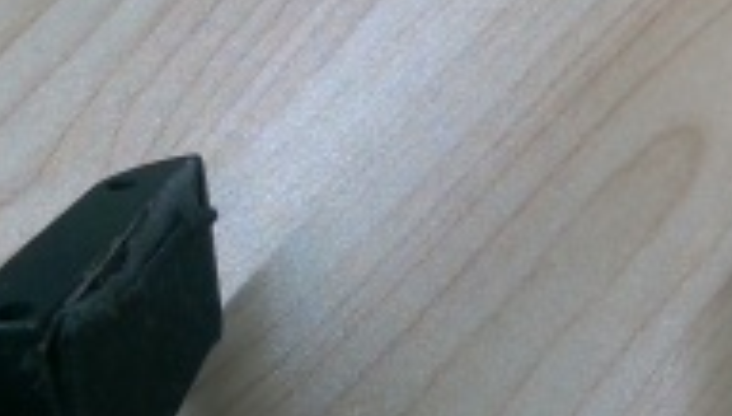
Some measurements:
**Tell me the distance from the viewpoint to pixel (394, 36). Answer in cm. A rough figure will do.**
12 centimetres

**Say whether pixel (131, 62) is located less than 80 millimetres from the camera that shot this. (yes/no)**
No

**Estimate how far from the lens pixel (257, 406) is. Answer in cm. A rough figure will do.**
10 centimetres

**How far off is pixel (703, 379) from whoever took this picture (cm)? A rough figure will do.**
10 centimetres

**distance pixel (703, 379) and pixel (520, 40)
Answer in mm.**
54 millimetres

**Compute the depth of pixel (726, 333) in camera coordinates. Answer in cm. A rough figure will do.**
10 centimetres

